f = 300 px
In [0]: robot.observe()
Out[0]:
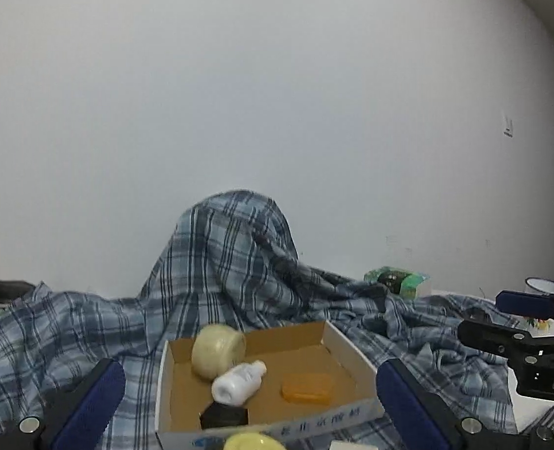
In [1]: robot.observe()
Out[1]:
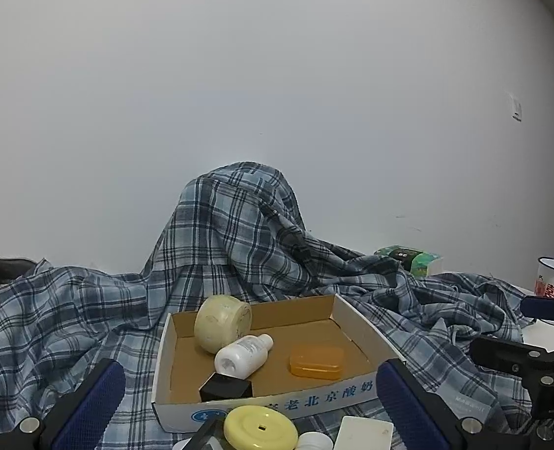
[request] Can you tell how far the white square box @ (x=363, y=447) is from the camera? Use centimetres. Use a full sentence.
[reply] In this image, the depth of the white square box @ (x=363, y=447) is roughly 17.4 cm.
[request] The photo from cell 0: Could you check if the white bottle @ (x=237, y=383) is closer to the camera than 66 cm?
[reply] Yep
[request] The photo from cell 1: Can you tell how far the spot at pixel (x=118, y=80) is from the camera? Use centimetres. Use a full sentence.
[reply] The spot at pixel (x=118, y=80) has a depth from the camera of 47.0 cm.
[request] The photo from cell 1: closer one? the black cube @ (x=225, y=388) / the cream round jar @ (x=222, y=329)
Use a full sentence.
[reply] Comparing how far the black cube @ (x=225, y=388) and the cream round jar @ (x=222, y=329) are from the camera, the nearer is the black cube.
